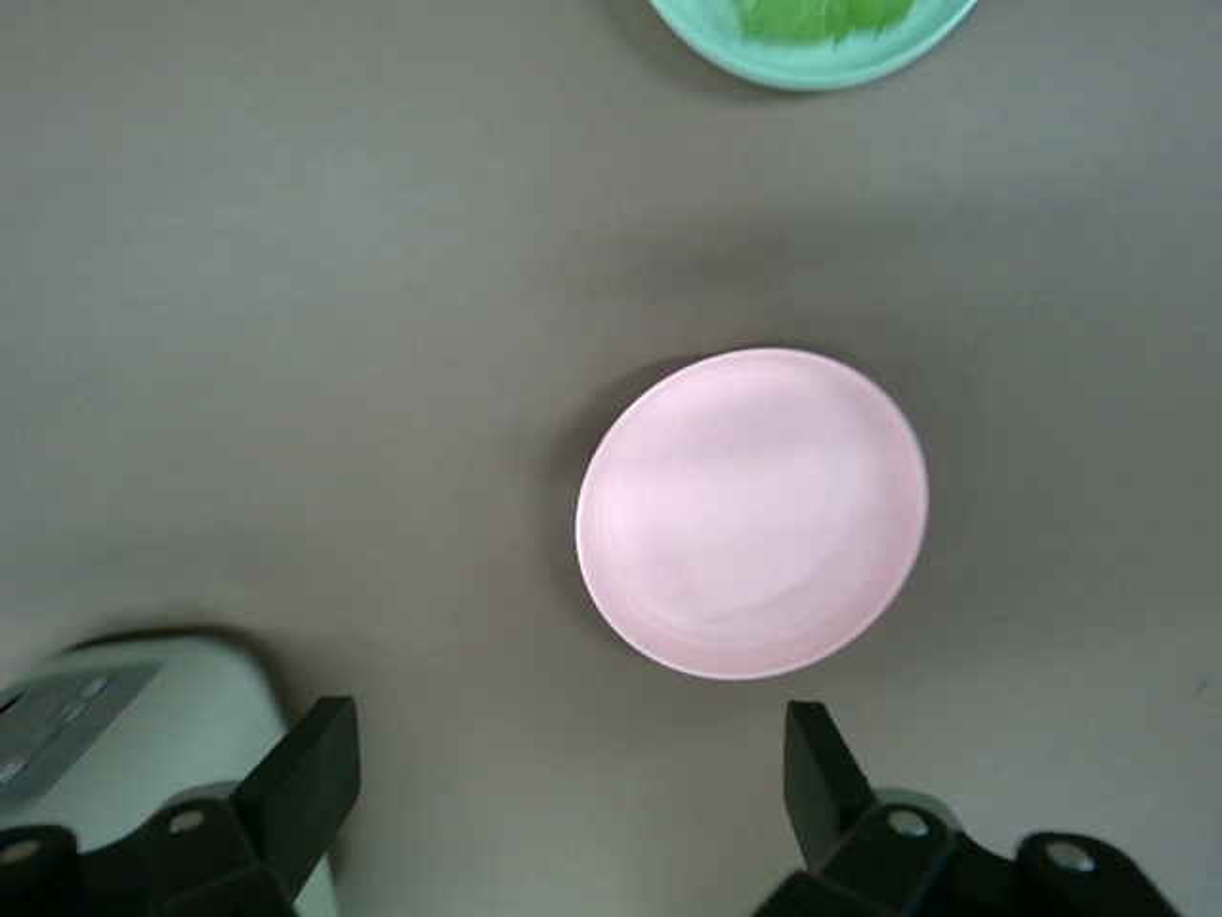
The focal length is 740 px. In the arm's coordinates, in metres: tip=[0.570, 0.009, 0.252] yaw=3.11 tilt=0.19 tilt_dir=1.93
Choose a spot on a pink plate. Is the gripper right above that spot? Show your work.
Pink plate: at (753, 505)
Where the gripper would land: (562, 454)
Offset right in the picture ~ 0.110 m
Offset up in the picture ~ -0.036 m
Picture right, in the arm's axes = (cos(yaw), sin(yaw)) = (cos(3.11), sin(3.11)) = (-1.000, 0.032)
Picture up, in the arm's axes = (-sin(yaw), cos(yaw)) = (-0.032, -1.000)
Move = offset right * picture right + offset up * picture up = 0.110 * (-1.000, 0.032) + (-0.036) * (-0.032, -1.000) = (-0.109, 0.040) m
New position = tip + move = (0.570, 0.009) + (-0.109, 0.040) = (0.461, 0.049) m
Distance to move = sqrt((-0.109)**2 + 0.040**2) = 0.116 m
Lined up (within 0.02 m)? 0.116 >= 0.02, so no
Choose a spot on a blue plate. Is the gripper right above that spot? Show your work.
Blue plate: at (812, 65)
Where the gripper would land: (562, 454)
Offset right in the picture ~ 0.128 m
Offset up in the picture ~ 0.194 m
Picture right, in the arm's axes = (cos(yaw), sin(yaw)) = (cos(3.11), sin(3.11)) = (-1.000, 0.032)
Picture up, in the arm's axes = (-sin(yaw), cos(yaw)) = (-0.032, -1.000)
Move = offset right * picture right + offset up * picture up = 0.128 * (-1.000, 0.032) + 0.194 * (-0.032, -1.000) = (-0.134, -0.190) m
New position = tip + move = (0.570, 0.009) + (-0.134, -0.190) = (0.436, -0.181) m
Distance to move = sqrt((-0.134)**2 + (-0.190)**2) = 0.232 m
Lined up (within 0.02 m)? 0.232 >= 0.02, so no
